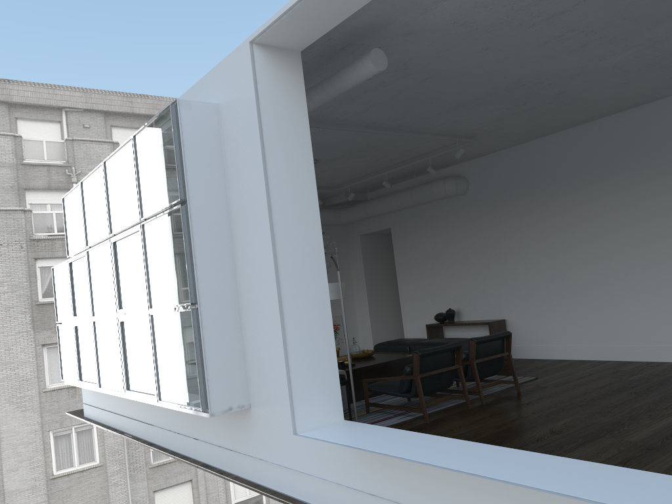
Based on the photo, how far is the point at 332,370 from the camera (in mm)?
3478

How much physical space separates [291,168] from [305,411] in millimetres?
1423

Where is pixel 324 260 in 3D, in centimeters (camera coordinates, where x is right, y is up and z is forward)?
(-7, -5, 354)

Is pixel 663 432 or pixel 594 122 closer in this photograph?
pixel 663 432

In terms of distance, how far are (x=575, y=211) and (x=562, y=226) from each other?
29 centimetres

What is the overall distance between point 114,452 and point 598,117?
13027mm

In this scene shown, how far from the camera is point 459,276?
984cm

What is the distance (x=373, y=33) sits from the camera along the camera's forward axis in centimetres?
431

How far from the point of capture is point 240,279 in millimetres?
4424

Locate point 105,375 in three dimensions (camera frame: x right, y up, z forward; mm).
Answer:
(-9004, -4842, 22780)

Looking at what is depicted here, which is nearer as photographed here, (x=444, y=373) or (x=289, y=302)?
(x=289, y=302)

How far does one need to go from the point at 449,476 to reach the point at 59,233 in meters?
13.7

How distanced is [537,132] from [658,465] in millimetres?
5389

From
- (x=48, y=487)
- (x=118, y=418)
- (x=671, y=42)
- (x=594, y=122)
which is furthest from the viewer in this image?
(x=48, y=487)

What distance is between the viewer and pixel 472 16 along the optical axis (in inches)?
166

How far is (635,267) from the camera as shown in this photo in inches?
295

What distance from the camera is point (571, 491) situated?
197 cm

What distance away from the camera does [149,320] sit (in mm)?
4946

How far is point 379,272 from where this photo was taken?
12068mm

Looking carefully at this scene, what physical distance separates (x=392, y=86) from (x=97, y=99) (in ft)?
39.6

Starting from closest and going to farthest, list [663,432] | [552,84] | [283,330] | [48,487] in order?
1. [283,330]
2. [663,432]
3. [552,84]
4. [48,487]

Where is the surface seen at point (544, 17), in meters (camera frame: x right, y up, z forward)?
(1.57, 1.77, 4.39)

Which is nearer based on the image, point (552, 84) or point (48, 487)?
point (552, 84)
